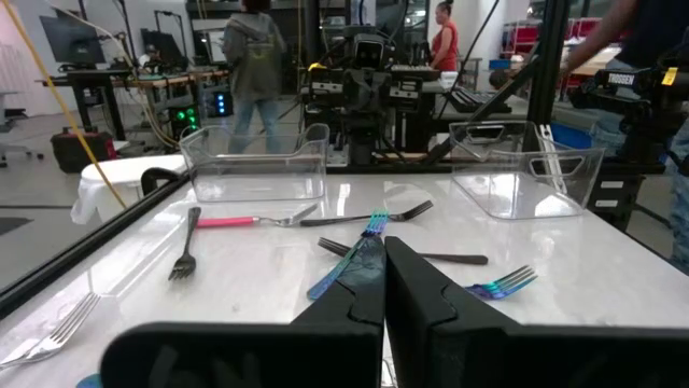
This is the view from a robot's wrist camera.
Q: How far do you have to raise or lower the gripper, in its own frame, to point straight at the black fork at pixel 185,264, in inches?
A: Down 6.3 inches.
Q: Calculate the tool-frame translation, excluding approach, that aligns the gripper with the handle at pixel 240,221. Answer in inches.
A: Left 6.7 inches, then down 6.1 inches.
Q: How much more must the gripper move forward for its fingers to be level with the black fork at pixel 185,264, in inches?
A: Approximately 10.3 inches.
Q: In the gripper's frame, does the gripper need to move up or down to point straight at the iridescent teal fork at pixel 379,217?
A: Down.
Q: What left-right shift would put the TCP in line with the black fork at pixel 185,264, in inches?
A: Left 8.0 inches.
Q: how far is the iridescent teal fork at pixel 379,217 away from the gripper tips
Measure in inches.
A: Approximately 16.6 inches.
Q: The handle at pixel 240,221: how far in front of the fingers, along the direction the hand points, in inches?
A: Approximately 14.8 inches.
